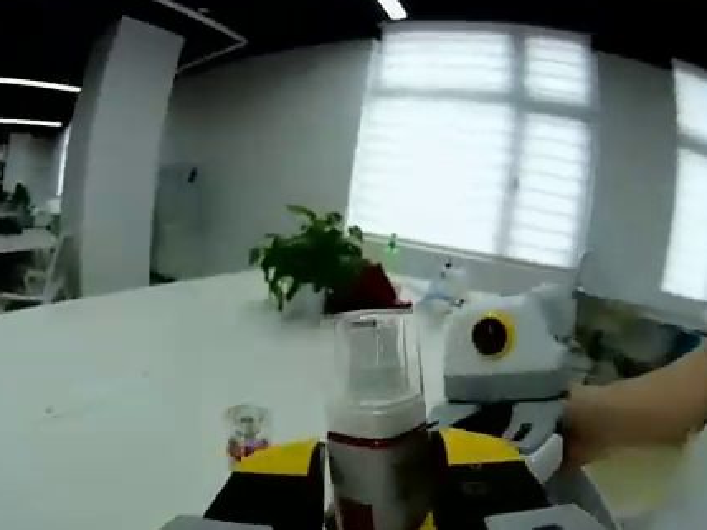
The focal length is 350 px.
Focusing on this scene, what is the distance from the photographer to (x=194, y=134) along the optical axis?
130.92 inches

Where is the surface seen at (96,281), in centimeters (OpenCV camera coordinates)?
(-217.1, 12.4, 237.8)

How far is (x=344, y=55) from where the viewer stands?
8.628ft

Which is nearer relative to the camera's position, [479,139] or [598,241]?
[598,241]

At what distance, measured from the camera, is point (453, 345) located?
0.213m

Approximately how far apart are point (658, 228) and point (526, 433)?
2.665m

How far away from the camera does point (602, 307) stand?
1865 mm

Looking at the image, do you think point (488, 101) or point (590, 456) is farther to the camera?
point (488, 101)

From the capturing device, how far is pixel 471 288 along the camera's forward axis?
7.966 feet

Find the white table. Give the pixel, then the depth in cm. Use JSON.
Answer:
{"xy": [80, 370], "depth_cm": 54.4}

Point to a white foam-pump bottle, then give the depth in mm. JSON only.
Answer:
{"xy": [379, 491], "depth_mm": 92}

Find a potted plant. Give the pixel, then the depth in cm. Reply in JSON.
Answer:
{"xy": [319, 260], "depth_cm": 106.1}

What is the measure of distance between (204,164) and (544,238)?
3194 mm

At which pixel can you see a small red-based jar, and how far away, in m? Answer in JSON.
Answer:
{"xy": [245, 431], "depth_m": 0.299}

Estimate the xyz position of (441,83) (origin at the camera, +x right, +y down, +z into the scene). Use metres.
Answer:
(0.664, -1.400, 2.377)

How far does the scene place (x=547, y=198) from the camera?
2.177 meters

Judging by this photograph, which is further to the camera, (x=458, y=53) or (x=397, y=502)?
(x=458, y=53)

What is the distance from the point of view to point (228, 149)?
10.327 feet

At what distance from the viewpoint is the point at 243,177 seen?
3.094m

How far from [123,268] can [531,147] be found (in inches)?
135.25

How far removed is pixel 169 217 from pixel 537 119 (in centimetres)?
370.0
